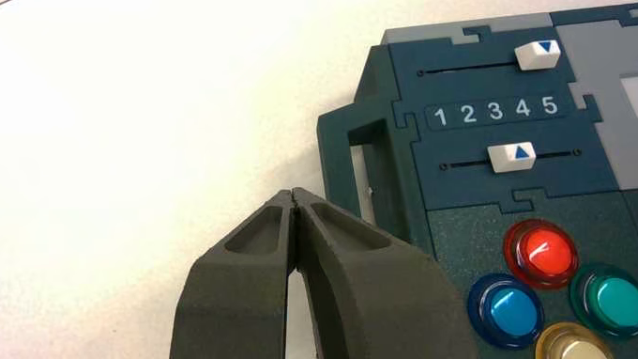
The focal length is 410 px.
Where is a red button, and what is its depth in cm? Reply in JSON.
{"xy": [547, 252], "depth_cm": 18.8}
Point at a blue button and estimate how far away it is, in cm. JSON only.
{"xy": [513, 312], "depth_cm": 18.1}
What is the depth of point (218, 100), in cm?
33.3
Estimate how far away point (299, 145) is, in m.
0.32
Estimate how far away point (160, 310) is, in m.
0.28
